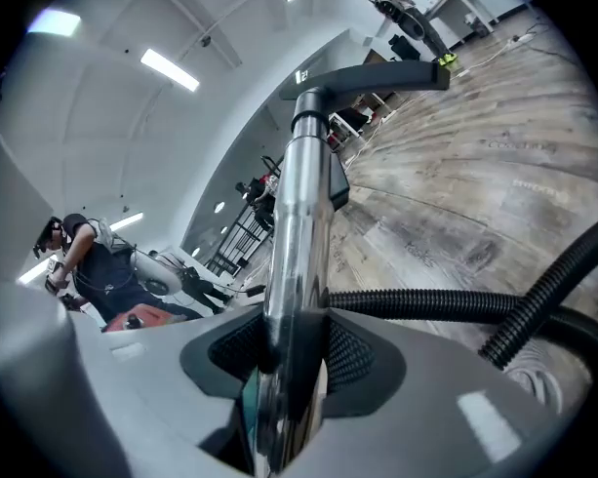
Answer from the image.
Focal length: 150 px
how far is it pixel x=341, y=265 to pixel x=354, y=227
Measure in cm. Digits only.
18.5
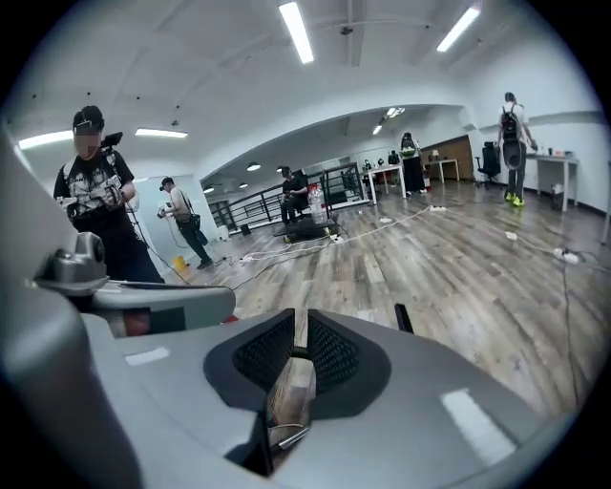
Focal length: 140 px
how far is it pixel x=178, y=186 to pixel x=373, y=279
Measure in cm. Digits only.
499.2
